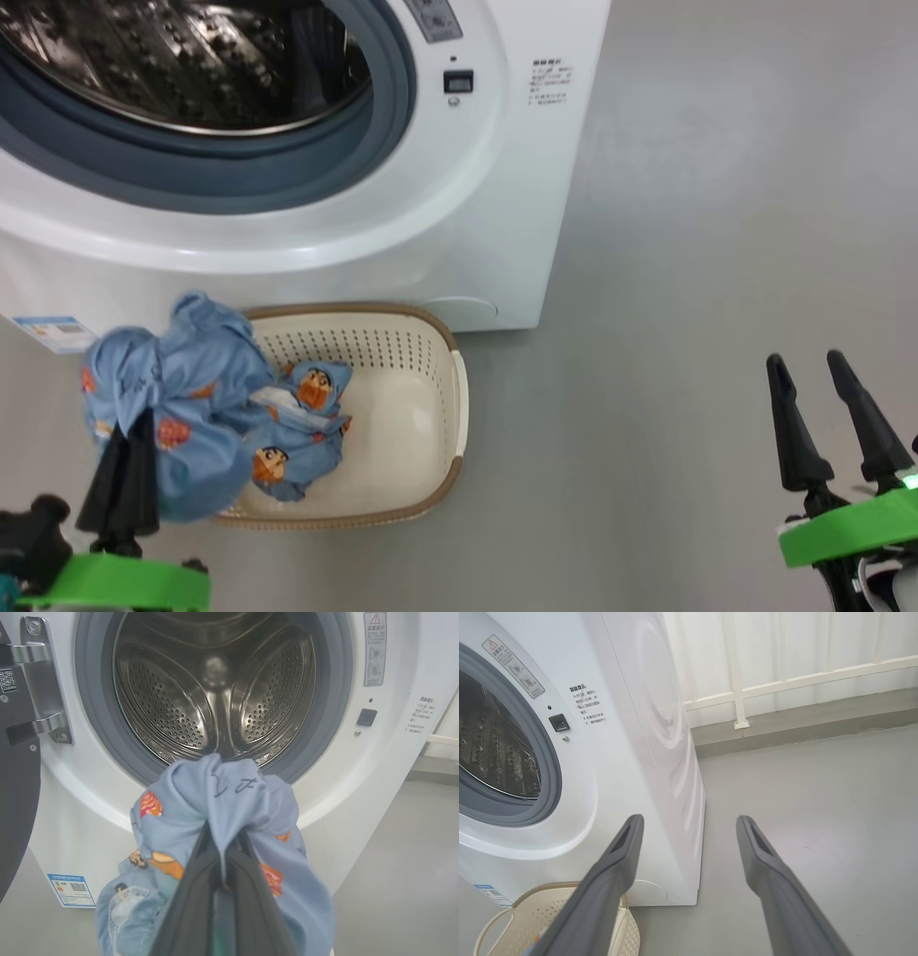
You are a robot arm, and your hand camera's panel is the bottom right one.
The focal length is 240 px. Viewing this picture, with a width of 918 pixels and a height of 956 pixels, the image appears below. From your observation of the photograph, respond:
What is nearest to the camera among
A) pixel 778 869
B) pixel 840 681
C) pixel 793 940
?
pixel 793 940

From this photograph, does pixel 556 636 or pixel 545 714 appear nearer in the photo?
pixel 556 636

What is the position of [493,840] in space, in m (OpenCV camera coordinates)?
(-0.425, 0.122, 0.483)

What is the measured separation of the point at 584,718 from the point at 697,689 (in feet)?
3.29

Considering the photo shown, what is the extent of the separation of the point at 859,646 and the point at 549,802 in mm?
1275

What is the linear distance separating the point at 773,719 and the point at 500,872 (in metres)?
1.22

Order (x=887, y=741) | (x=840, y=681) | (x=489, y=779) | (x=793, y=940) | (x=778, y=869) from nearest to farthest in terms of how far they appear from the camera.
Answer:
(x=793, y=940) → (x=778, y=869) → (x=489, y=779) → (x=887, y=741) → (x=840, y=681)

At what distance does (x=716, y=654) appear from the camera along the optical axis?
111.9cm

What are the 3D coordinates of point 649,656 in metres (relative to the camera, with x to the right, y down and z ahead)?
(-0.068, -0.219, 0.420)

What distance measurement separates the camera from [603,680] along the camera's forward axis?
0.27m

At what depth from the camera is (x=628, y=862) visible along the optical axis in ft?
0.27

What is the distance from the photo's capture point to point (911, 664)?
97.0 centimetres

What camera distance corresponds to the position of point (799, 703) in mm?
1252

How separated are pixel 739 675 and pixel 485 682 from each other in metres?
1.00

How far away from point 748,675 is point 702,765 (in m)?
0.47

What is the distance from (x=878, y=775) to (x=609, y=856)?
3.103 ft

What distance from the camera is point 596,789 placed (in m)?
0.36

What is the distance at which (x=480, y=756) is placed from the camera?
20.88 inches

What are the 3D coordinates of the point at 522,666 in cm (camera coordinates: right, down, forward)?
(-20.3, -14.5, 28.9)

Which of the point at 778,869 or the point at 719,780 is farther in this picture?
the point at 719,780

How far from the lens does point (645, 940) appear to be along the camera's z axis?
0.49 meters

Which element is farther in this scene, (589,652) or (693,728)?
(693,728)

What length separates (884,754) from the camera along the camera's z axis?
33.83 inches
